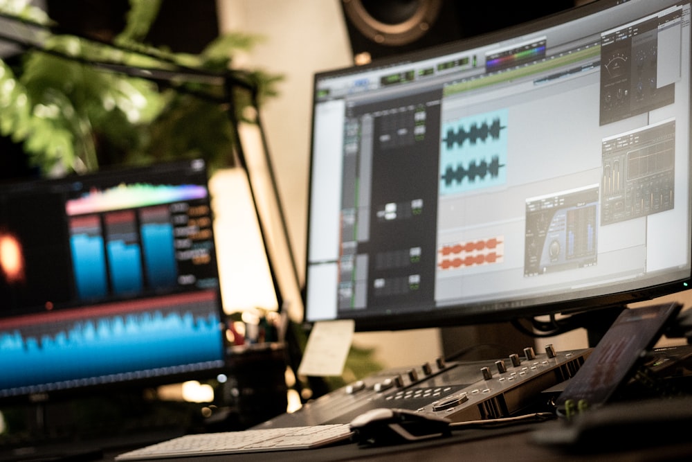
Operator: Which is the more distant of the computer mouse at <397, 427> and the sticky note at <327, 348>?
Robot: the sticky note
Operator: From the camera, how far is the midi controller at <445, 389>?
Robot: 1.35 m
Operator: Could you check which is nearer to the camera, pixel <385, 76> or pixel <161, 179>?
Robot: pixel <385, 76>
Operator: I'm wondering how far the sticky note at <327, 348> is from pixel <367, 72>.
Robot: 0.37 m
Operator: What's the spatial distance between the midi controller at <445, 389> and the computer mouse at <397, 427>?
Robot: 0.18 m
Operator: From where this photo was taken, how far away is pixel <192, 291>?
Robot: 1.80 m
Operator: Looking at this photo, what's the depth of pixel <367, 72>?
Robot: 1.60 m
